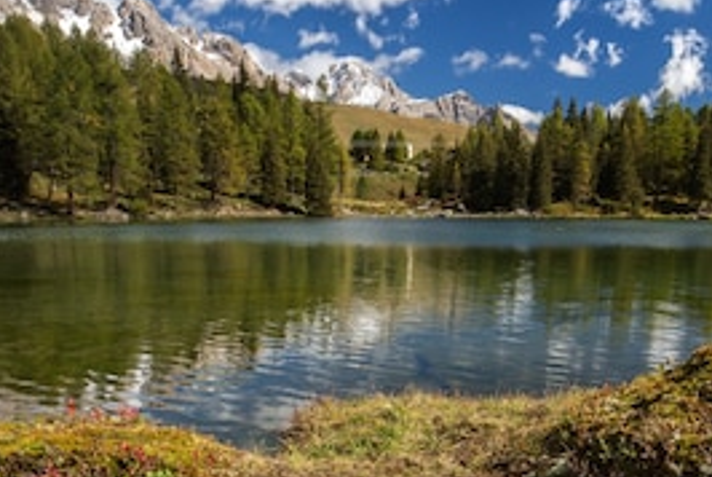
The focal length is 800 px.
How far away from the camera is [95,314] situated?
1256 inches

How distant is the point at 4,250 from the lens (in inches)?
2407

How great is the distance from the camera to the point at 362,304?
116 ft

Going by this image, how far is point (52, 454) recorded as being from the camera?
6939mm

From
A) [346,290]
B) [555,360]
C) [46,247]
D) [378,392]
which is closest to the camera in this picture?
[378,392]

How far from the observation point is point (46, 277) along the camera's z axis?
44533 millimetres

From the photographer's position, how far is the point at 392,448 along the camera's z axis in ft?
41.0

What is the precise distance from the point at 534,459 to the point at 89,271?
4260 cm

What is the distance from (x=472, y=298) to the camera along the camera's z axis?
37145 millimetres

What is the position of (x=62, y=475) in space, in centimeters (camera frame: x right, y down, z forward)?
(-252, 206, 677)

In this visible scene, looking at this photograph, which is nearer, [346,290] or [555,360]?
[555,360]

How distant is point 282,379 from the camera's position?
21.1 m

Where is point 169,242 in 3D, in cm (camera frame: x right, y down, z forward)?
(-1673, 74, 7420)

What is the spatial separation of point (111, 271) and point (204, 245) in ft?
79.6

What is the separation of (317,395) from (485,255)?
46086 mm

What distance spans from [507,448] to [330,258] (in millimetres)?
48473

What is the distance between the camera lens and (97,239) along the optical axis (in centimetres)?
7543

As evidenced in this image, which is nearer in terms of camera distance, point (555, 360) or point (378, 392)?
point (378, 392)

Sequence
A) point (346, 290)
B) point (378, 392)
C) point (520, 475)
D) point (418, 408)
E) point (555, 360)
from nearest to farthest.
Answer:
point (520, 475)
point (418, 408)
point (378, 392)
point (555, 360)
point (346, 290)

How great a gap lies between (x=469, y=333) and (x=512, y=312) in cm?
560

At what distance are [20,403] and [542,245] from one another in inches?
2547

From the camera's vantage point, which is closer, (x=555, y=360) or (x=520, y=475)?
(x=520, y=475)

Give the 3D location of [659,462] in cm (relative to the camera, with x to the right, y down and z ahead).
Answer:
(257, 188, 638)
